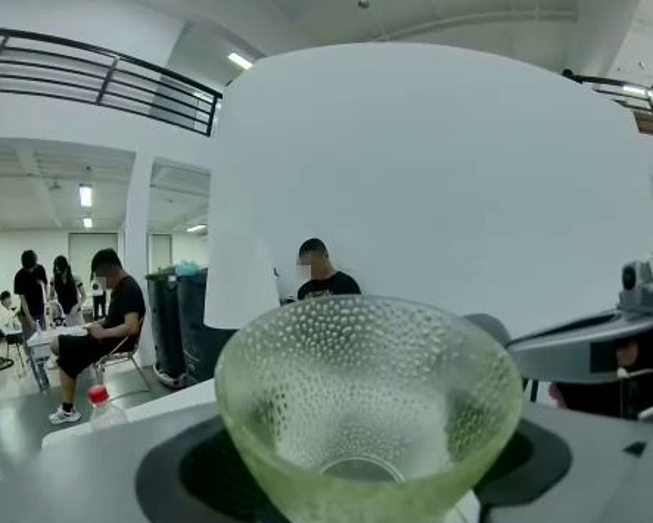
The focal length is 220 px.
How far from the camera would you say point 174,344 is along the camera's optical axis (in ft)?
5.75

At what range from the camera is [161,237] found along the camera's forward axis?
6.02 metres

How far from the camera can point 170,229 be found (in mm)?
6215

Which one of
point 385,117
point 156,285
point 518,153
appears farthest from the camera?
point 156,285

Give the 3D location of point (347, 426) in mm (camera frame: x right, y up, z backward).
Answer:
(8, -84, -95)

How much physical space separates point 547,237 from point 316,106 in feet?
6.39

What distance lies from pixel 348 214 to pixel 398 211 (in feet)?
1.18

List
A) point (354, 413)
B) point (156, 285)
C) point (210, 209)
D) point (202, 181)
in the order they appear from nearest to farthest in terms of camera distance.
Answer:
point (354, 413) < point (156, 285) < point (210, 209) < point (202, 181)

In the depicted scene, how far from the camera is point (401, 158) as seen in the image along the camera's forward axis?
1.31m

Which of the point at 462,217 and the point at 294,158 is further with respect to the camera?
the point at 294,158

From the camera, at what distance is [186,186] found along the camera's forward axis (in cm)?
337.3

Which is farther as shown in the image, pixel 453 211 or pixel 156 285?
pixel 156 285

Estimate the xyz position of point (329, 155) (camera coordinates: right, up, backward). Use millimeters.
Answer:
(8, 813, -1644)

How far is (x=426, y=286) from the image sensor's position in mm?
1206

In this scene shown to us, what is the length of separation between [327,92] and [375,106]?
0.54 metres

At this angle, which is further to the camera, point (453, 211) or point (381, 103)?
point (381, 103)

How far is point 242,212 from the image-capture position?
227.4cm

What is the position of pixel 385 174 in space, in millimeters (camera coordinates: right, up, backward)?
(370, 573, -1376)

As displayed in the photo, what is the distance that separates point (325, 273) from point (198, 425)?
1397 millimetres

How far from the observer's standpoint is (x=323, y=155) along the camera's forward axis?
5.504 feet

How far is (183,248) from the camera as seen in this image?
653.1cm

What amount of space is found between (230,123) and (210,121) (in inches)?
23.71

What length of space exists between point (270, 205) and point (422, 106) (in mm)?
1444
